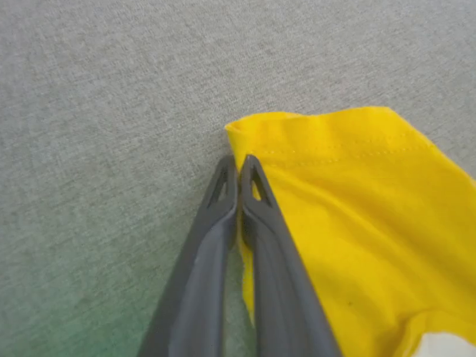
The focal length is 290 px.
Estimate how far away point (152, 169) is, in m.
0.099
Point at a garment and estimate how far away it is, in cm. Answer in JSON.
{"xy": [434, 258], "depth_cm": 10.9}
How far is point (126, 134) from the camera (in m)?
0.102
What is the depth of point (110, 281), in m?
0.084
